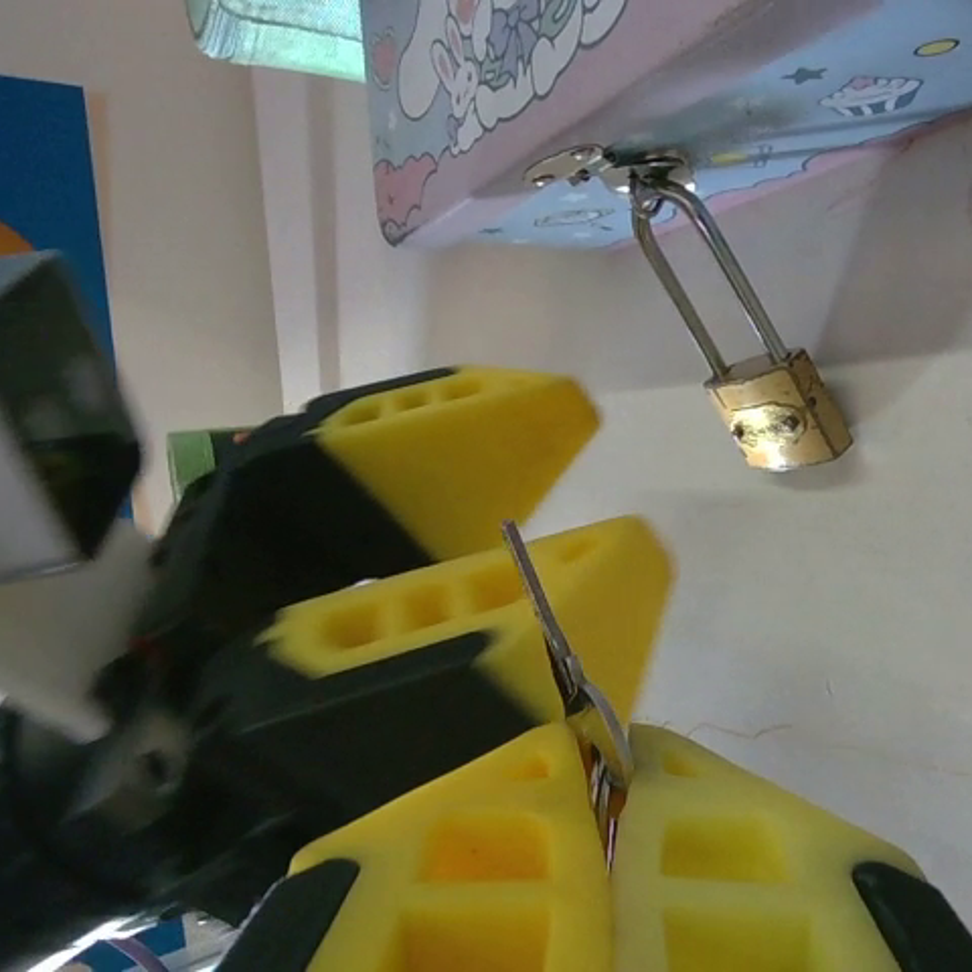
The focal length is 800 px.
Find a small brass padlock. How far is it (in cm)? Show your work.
Pixel: (772, 399)
Edge pixels: (645, 170), (809, 464)
Size in pixels = √((809 - 645)² + (464 - 170)²) = 337 px
Actual size ≈ 7.5 cm
Depth = focal length · actual size / size in pixels = 800 · 7.5 / 337 = 17.8 cm
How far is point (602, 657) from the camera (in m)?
0.123
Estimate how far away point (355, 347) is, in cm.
51.5
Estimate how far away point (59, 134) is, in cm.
66.1
